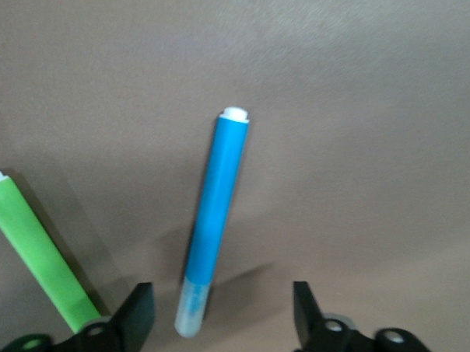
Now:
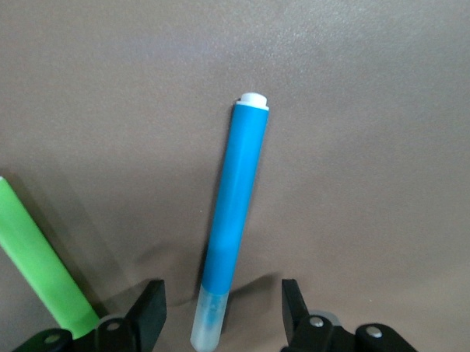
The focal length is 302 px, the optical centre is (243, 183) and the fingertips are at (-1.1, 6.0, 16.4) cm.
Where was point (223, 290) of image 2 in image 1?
[204, 281]
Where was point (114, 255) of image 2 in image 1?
[108, 247]
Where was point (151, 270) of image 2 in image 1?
[141, 262]
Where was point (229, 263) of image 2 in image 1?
[211, 257]
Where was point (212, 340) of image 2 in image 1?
[194, 325]
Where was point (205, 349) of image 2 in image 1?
[187, 333]
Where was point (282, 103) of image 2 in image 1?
[262, 115]
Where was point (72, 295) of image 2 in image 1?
[68, 281]
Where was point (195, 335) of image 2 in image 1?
[179, 320]
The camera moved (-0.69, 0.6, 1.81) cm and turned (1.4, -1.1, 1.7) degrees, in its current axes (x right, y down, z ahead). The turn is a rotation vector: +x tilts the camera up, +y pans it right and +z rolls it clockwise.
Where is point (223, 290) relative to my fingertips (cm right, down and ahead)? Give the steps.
Match in image 1: (204, 281)
Lens distortion: small
Without the rotation = (204, 281) rotated by (-1.4, 1.1, -1.7) degrees = (213, 290)
Shift in x = 213 - 223 = -10 px
Pixels from centre = 213 - 243 = -30 px
Depth = (focal length * move right - pixels from centre * move ahead) / shift = (302 * (-0.69) - (-30) * 1.81) / (-10) = (-208.38 - (-54.3)) / (-10) = -154.08 / (-10) = 15.4 cm
Right of the camera = (x - centre x) * depth / focal length = (223 - 243) * 15.4 / 302 = -1.0 cm
Down from the camera = (y - centre y) * depth / focal length = (290 - 183) * 15.4 / 302 = 5.5 cm
From the fingertips = (right, down, depth) - fingertips = (-1.0, 5.5, 15.4) - (-1.1, 6.0, 16.4) = (0.1, -0.5, -1.0) cm
Between the fingers? yes
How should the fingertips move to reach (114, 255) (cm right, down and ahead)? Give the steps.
Match in image 1: (108, 247)
Lens distortion: small
Without the rotation = (108, 247) rotated by (-1.4, 1.1, -1.7) degrees = (116, 258)
Shift in y = 258 - 255 = 3 px, too small to triangulate
Estimated depth: about 15.2 cm
Right of the camera = (x - centre x) * depth / focal length = (114 - 243) * 15.2 / 302 = -6.5 cm
Down from the camera = (y - centre y) * depth / focal length = (255 - 183) * 15.2 / 302 = 3.6 cm
From the fingertips = (right, down, depth) - fingertips = (-6.5, 3.6, 15.2) - (-1.1, 6.0, 16.4) = (-5.4, -2.4, -1.2) cm
Between the fingers? no
